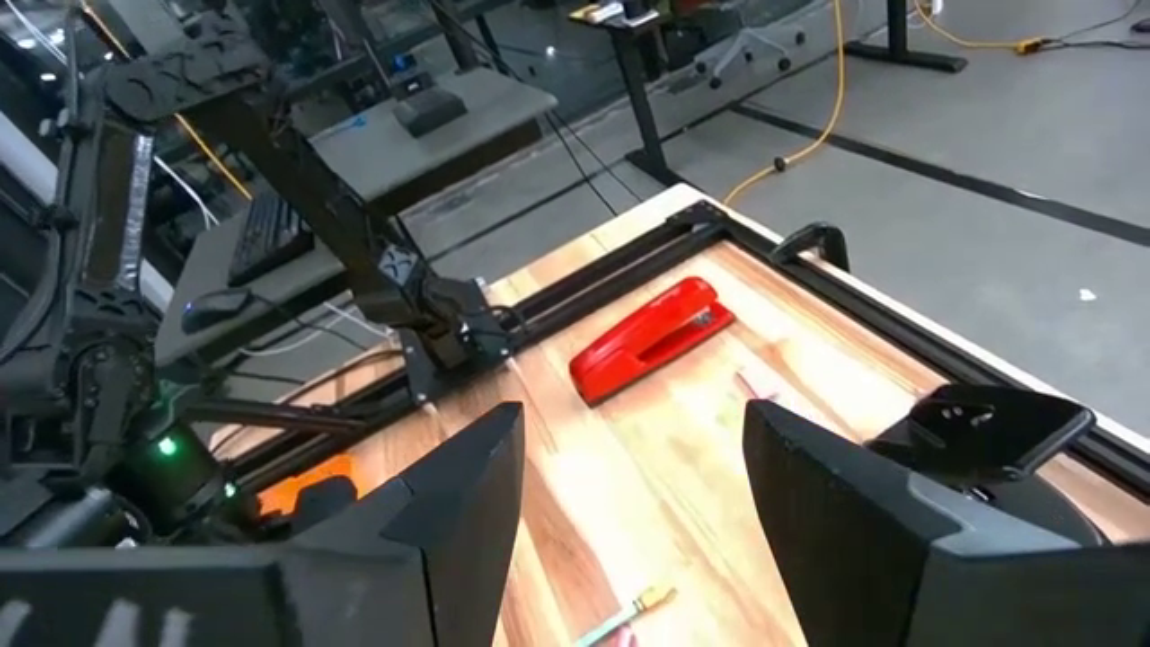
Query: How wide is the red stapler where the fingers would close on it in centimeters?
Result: 6.0 cm.
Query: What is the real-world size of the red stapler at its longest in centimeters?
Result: 16.6 cm.
